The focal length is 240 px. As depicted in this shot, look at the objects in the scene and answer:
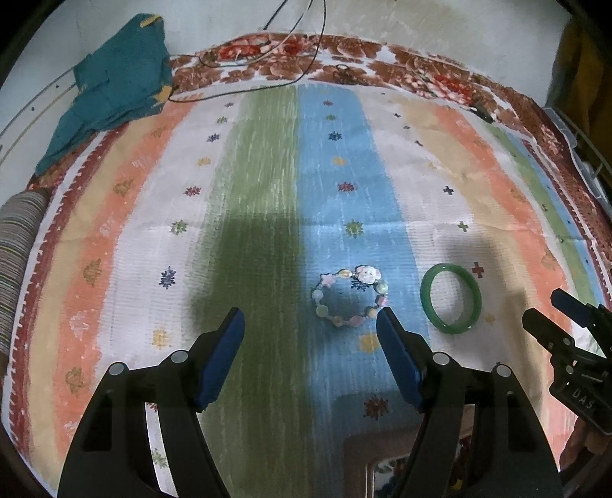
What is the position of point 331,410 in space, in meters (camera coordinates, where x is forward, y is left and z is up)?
(0.152, -0.016, -0.122)

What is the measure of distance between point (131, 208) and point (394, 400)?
0.360 meters

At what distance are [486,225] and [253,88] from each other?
1.666ft

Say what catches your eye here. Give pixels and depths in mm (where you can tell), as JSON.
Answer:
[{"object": "pastel beaded bracelet", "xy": [350, 297]}, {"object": "green bangle", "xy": [451, 299]}, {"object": "striped cloth", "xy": [267, 172], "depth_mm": 276}, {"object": "crumpled teal cloth", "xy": [114, 84]}, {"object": "striped roll", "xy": [15, 249]}]

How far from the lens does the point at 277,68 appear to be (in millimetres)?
472

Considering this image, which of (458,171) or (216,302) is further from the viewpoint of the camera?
(458,171)

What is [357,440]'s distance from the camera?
14.0 centimetres

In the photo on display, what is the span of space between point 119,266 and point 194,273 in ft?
0.334

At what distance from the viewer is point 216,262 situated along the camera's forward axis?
0.211m

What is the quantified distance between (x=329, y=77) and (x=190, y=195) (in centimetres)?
47.1

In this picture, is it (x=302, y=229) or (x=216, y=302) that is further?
(x=302, y=229)

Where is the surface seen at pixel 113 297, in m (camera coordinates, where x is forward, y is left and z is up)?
(0.180, 0.208, -0.047)

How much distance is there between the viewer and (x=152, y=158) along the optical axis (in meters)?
0.289

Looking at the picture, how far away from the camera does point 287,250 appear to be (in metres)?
0.224

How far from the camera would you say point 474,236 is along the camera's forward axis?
9.37 inches

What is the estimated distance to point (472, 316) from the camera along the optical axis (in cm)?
19.1

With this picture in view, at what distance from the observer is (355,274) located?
214mm

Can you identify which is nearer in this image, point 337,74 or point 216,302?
point 216,302
